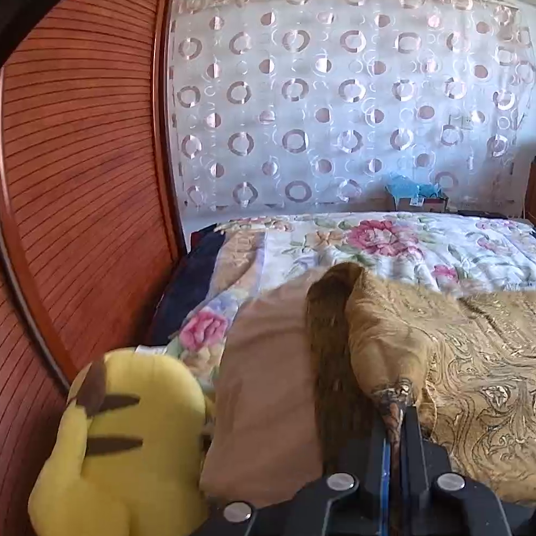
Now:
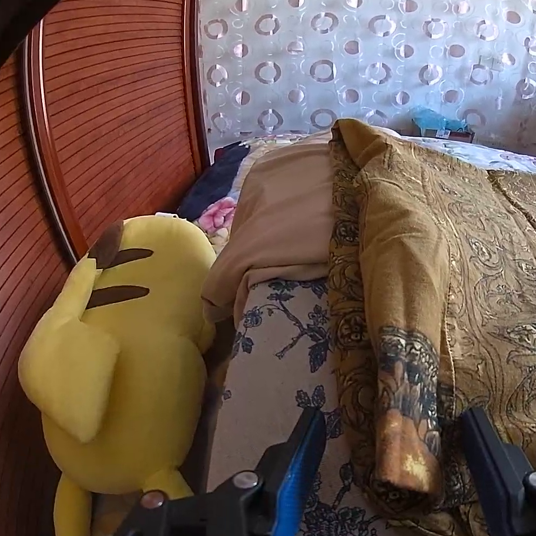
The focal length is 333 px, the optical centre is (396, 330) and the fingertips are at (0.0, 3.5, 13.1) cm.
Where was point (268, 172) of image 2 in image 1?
[244, 352]
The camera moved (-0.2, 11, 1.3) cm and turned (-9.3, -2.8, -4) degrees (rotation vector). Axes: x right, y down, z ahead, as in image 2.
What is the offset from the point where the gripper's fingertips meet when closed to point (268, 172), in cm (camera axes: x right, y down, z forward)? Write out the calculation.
Match in image 1: (244, 352)
Lens distortion: too large to triangulate
Depth by eye: about 26.2 cm
Right of the camera: about -11.6 cm
Down from the camera: about -14.3 cm
From the fingertips = (right, down, depth) - fingertips = (-11.6, -14.3, 26.2) - (0.0, 3.5, 13.1) = (-11.6, -17.8, 13.1) cm
Between the fingers? no
